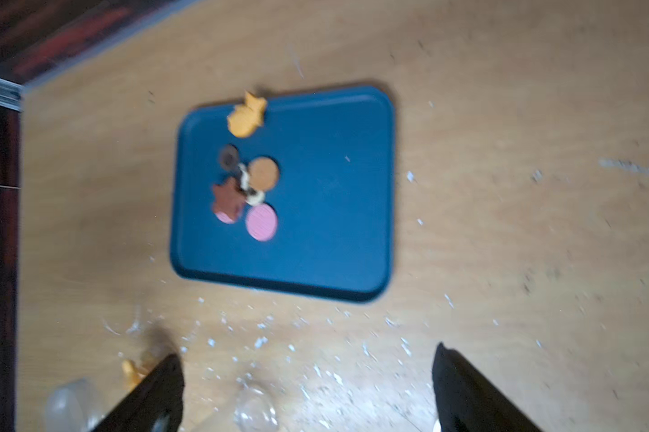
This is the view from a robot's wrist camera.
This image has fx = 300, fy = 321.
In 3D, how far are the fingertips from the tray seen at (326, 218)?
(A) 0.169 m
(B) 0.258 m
B
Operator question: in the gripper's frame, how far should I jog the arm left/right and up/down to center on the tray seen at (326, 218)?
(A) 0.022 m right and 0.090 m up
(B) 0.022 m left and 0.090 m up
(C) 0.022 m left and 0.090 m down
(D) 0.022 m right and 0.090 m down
D
